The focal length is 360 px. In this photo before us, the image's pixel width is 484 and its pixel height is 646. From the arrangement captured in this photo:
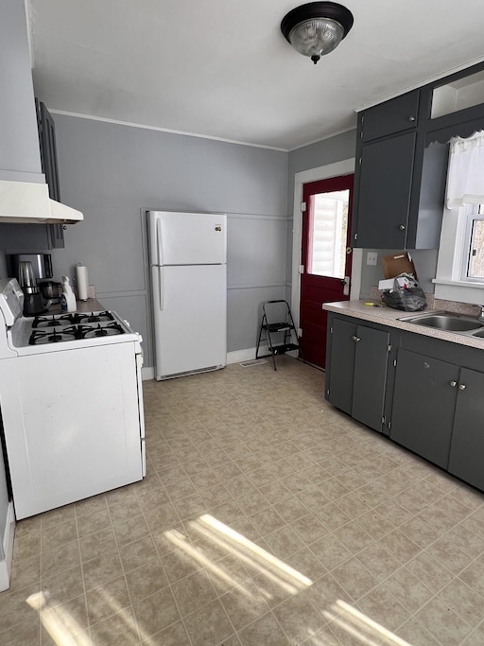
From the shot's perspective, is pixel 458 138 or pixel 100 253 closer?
pixel 458 138

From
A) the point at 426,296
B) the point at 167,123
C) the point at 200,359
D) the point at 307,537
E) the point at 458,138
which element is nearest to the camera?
the point at 307,537

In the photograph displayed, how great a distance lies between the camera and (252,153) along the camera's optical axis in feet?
13.1

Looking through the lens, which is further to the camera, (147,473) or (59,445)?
(147,473)

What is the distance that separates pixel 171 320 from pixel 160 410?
93 centimetres

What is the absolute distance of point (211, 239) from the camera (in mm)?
3649

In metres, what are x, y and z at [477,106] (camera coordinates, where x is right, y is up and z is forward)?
(1.45, 1.33, 2.04)

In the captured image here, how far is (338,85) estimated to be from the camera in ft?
7.80

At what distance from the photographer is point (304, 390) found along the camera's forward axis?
140 inches

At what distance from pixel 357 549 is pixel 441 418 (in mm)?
954

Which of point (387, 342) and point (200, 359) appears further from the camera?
point (200, 359)

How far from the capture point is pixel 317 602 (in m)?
1.50

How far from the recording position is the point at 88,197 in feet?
10.8

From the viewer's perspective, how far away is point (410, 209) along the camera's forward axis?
2.48m

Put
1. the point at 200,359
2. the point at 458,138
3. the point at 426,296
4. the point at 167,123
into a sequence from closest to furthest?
1. the point at 458,138
2. the point at 426,296
3. the point at 167,123
4. the point at 200,359

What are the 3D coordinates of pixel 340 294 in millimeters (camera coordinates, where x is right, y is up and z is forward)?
(1063, 311, 3710)

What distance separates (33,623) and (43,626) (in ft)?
0.15

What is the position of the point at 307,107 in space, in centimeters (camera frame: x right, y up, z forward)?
(54, 177, 280)

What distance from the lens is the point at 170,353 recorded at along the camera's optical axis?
374 cm

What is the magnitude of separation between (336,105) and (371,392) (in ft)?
7.52

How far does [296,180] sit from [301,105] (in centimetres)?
137

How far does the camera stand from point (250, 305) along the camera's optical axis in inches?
171

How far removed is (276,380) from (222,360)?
662 millimetres
